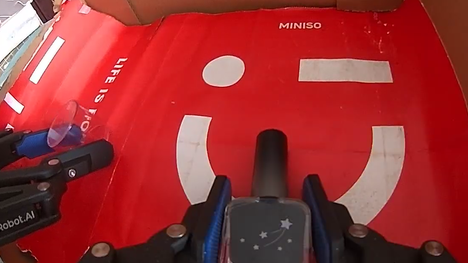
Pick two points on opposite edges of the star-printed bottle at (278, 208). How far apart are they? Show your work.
Actual span ≈ 3.1 cm
Endpoints: (228, 205), (309, 210)
Span in the image = √((309 - 228)² + (210 - 205)²) = 81 px
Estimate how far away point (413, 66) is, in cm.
15.7
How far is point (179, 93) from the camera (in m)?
0.181
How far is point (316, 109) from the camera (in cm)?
15.9
